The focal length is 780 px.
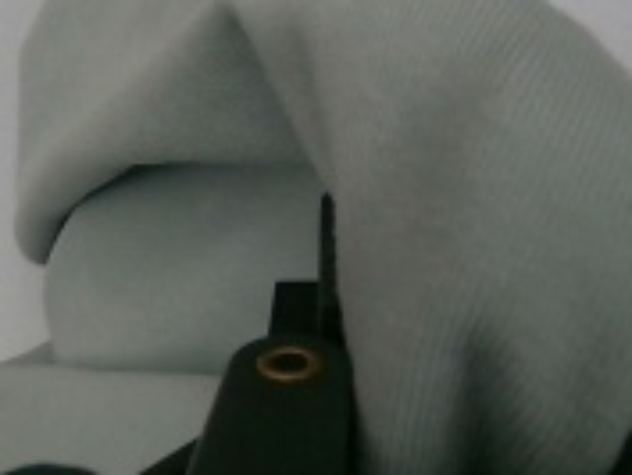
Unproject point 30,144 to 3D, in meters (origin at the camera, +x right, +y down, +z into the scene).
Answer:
(-0.094, -0.031, 0.254)

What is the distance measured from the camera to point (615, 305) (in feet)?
0.22

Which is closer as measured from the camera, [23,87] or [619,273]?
[619,273]

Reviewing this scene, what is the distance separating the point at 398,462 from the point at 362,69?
0.126ft

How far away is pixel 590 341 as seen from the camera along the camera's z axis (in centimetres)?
6.8

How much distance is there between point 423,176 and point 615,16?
250 mm

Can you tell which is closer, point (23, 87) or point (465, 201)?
point (465, 201)

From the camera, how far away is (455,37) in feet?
0.24

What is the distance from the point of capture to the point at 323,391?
0.07 m

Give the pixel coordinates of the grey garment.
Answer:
(430, 166)

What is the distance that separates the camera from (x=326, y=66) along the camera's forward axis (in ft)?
0.27

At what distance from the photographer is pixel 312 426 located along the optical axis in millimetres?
68

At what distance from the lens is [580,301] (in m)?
0.07

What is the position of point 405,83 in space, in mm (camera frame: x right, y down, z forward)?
(9, -15, 76)

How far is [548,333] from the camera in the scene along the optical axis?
0.225ft

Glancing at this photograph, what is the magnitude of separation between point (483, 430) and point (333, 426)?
0.048 ft

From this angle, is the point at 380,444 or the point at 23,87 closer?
the point at 380,444
